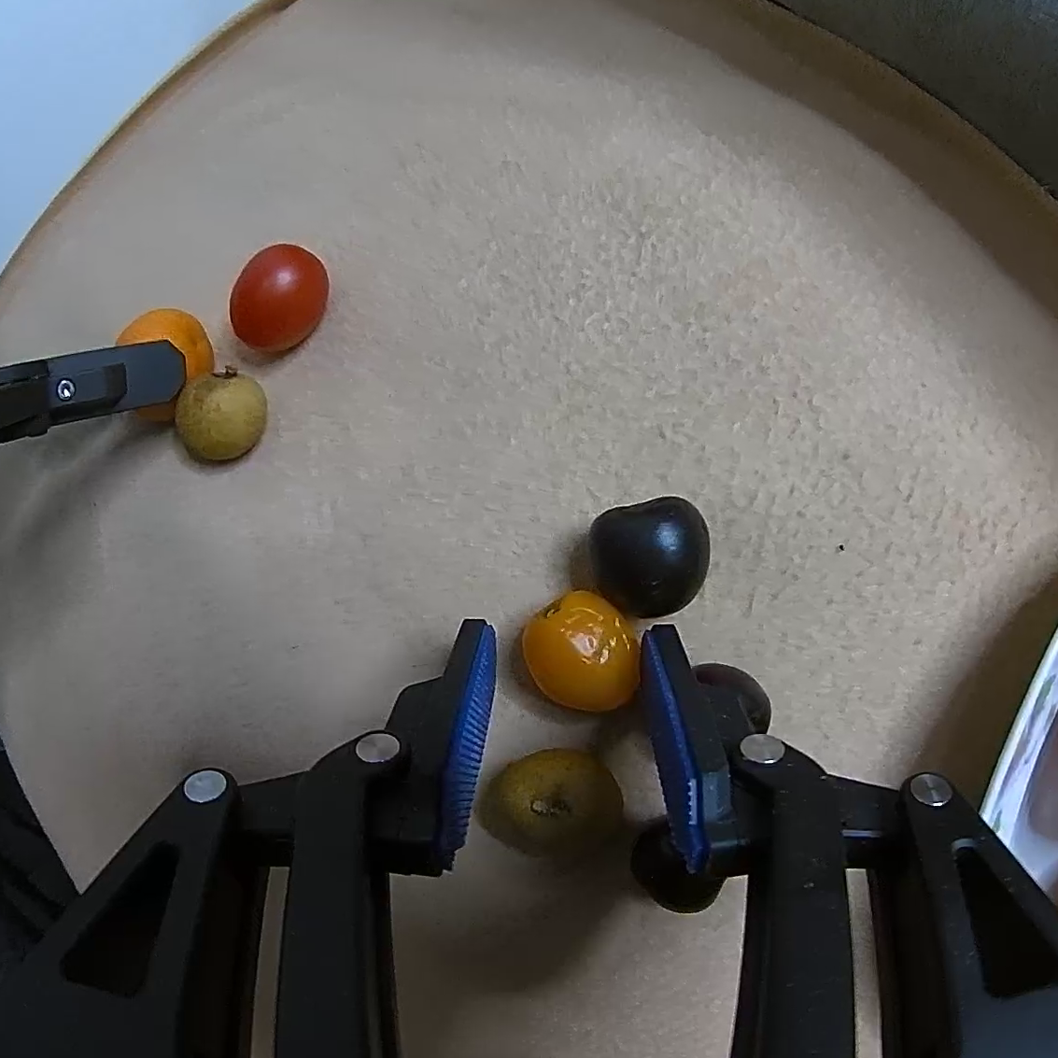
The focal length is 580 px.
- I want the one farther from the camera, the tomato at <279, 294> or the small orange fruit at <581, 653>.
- the tomato
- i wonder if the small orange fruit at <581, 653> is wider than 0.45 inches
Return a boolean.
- true
